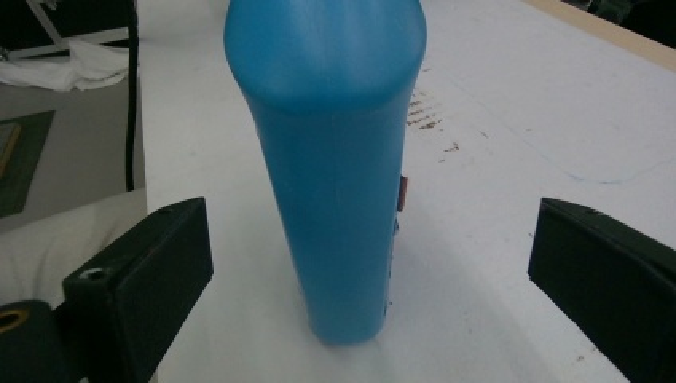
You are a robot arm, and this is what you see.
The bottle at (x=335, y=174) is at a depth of 9.0 centimeters.
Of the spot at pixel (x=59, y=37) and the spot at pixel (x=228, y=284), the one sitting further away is the spot at pixel (x=59, y=37).
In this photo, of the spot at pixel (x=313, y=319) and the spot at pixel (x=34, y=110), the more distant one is the spot at pixel (x=34, y=110).
